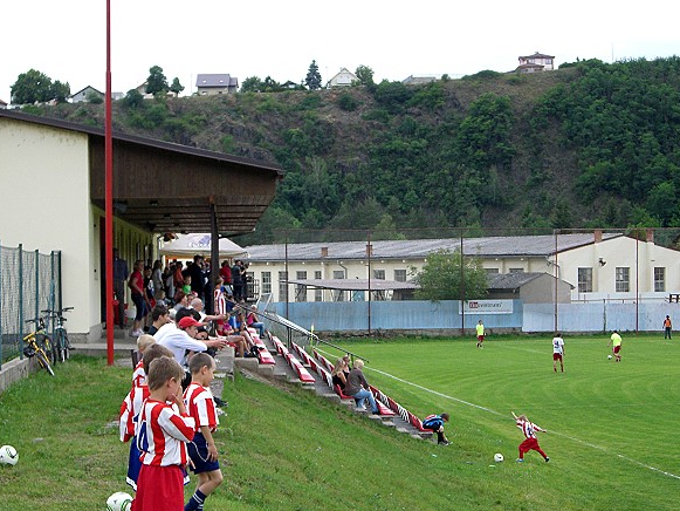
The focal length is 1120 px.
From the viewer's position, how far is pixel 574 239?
256ft

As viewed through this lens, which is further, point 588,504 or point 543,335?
point 543,335

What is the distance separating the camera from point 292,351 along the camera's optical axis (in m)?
31.3

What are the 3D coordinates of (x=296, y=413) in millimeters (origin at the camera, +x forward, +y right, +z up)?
(20525, -796, -2892)

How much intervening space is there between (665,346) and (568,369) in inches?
580

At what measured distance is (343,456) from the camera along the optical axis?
17166 millimetres

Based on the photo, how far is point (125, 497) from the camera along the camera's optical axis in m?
9.25

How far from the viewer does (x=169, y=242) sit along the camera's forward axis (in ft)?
134

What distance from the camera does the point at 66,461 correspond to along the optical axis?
11.6 m

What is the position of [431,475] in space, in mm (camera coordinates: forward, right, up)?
(18948, 1548, -3722)

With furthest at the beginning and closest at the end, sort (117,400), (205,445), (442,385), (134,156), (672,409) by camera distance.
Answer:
1. (442,385)
2. (672,409)
3. (134,156)
4. (117,400)
5. (205,445)

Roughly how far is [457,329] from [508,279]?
26.3 feet

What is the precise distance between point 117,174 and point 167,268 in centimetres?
670

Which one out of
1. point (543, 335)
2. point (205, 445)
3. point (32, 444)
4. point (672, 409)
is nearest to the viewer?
point (205, 445)

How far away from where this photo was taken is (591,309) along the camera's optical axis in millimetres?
65815

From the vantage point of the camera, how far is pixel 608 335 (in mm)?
64069

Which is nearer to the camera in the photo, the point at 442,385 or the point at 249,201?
the point at 249,201

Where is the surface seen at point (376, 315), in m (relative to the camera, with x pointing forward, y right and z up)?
(65.45, 2.13, -3.53)

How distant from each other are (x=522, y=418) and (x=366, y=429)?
3.11 meters

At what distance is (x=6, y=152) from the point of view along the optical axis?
22.7 m

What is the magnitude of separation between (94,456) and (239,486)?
159 cm

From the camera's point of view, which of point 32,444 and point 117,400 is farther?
point 117,400

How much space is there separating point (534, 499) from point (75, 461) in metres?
9.21
